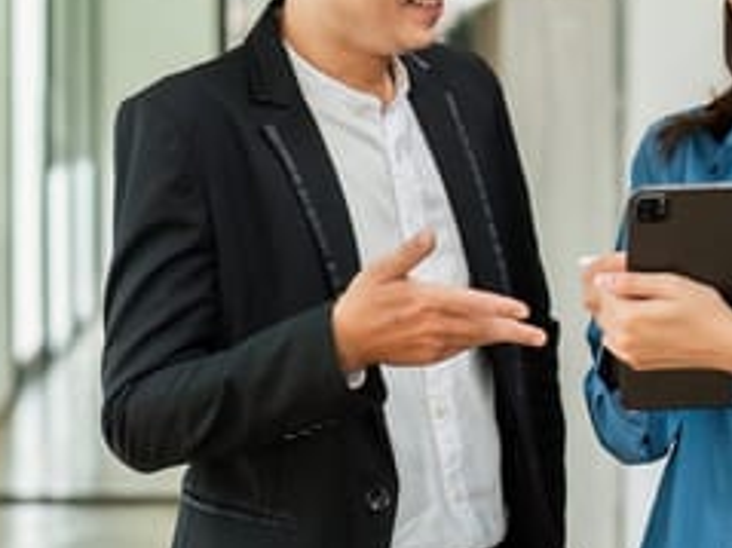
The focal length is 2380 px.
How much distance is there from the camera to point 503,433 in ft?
6.71

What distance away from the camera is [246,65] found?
1.95 metres

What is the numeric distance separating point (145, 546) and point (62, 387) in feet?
10.2

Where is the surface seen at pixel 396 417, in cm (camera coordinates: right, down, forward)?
(3, 12, 198)

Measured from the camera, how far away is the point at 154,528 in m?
7.09

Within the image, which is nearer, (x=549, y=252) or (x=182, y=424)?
(x=182, y=424)

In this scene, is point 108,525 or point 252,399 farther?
point 108,525

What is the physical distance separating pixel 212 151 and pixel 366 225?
0.51 ft

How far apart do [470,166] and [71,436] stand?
22.1 feet

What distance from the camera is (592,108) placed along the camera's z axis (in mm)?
5810

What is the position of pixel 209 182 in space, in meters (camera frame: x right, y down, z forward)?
(-0.12, -0.07, 1.88)

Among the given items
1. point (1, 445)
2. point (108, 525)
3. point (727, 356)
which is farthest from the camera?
point (1, 445)

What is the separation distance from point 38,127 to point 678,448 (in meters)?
7.43

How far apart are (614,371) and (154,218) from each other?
1.40 feet

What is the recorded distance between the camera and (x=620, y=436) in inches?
79.7

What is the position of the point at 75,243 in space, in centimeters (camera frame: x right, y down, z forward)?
(-124, -13, 1037)

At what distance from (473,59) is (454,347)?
0.45 meters

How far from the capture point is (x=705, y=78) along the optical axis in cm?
543

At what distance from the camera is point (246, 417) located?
1797 mm

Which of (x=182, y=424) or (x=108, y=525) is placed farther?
(x=108, y=525)

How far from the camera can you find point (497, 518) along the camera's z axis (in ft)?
6.66

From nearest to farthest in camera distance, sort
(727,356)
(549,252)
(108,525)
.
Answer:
(727,356), (549,252), (108,525)

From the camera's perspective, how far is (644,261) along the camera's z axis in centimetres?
176
